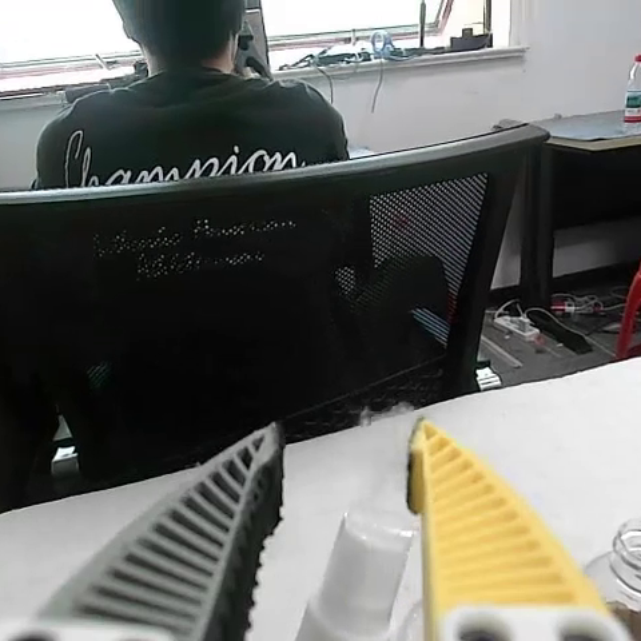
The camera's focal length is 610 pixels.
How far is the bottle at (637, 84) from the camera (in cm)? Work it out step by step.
True size ~ 21.8 cm
Edges: (634, 134), (639, 54)
Size in the image = sqrt((639 - 634)**2 + (134 - 54)**2) = 80 px
Depth = focal length * true size / size in the image = 610 * 21.8 / 80 = 166.2 cm
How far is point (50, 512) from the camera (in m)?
0.350
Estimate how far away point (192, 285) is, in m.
0.467
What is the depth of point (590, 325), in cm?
202.1
